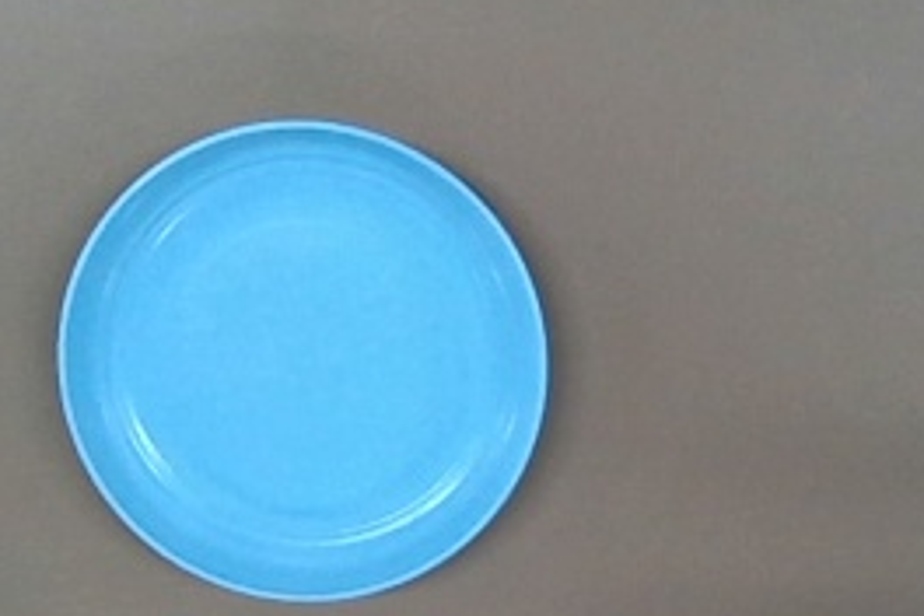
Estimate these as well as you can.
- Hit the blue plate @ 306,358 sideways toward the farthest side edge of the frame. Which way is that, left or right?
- Right
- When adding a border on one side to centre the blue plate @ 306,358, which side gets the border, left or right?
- Left
